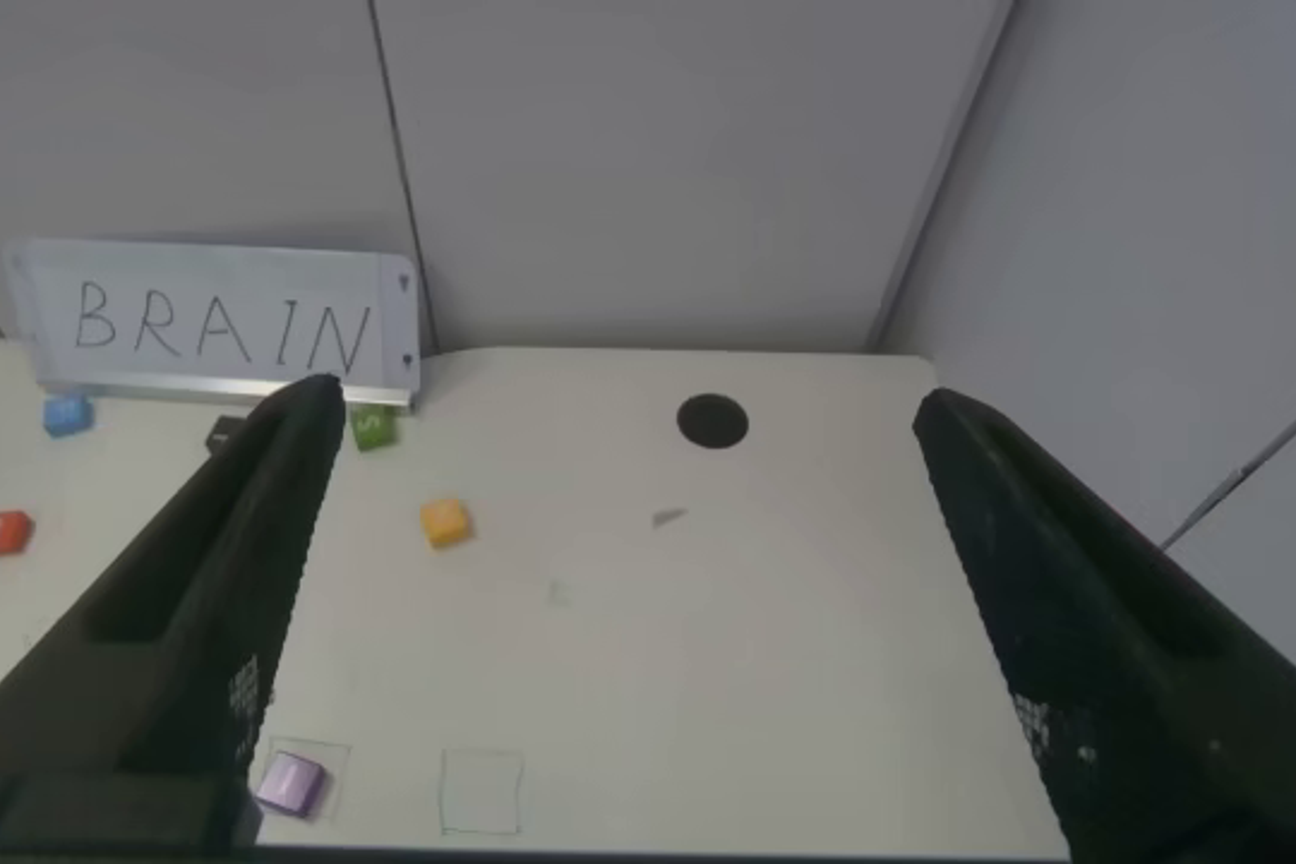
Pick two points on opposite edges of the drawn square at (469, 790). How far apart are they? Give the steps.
Actual size ≈ 4.7 cm
Endpoints: (440, 789), (517, 793)
Apparent size = √((517 - 440)² + (793 - 789)²) = 77 px
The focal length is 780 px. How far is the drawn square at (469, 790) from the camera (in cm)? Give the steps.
Distance from the camera = focal length × actual size / apparent size = 780 × 4.7 / 77 = 47.6 cm
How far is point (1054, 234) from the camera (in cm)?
50.4
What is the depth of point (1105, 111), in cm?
45.3
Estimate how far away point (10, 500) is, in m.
0.60
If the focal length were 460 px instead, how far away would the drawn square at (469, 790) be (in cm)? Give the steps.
Distance from the camera = focal length × actual size / apparent size = 460 × 4.7 / 77 = 28.1 cm
